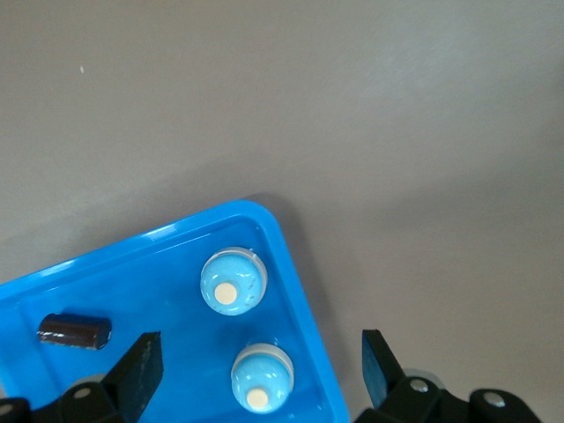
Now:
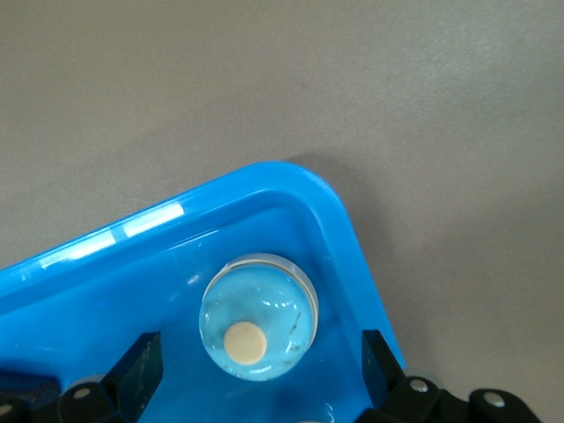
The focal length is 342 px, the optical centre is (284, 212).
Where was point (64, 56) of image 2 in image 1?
[118, 127]
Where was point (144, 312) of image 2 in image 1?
[165, 281]
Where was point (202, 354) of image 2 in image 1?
[199, 306]
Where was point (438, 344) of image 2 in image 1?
[334, 299]
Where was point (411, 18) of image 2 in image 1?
[320, 120]
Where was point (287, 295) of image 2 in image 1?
[248, 270]
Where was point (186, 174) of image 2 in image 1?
[192, 200]
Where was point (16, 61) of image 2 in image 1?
[88, 128]
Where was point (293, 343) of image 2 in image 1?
[251, 294]
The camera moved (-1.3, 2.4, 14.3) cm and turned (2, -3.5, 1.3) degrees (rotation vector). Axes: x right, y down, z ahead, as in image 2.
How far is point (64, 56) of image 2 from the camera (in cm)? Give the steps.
Same point in image 1: (118, 127)
Lens distortion: small
Corrected for the turn = (118, 127) rotated by (-2, 3.5, -1.3) degrees = (143, 145)
Disparity in y = 145 - 56 = 89 px
Pixels from centre = 145 - 212 = -67 px
Depth = (focal length · move down - pixels from centre · move ahead) / disparity = (342 · 2.4 - (-67) · 14.3) / 89 = (820.8 - (-958.1)) / 89 = 1778.9 / 89 = 20.0 cm
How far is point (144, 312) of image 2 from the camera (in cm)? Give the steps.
Same point in image 1: (165, 281)
Lens distortion: small
Corrected for the turn = (165, 281) rotated by (-2, 3.5, -1.3) degrees = (189, 295)
Disparity in x = 189 - 144 = 45 px
Pixels from centre = 189 - 284 = -95 px
Depth = (focal length · move right - pixels from centre · move ahead) / disparity = (342 · (-1.3) - (-95) · 14.3) / 45 = (-444.6 - (-1358.5)) / 45 = 913.9 / 45 = 20.3 cm
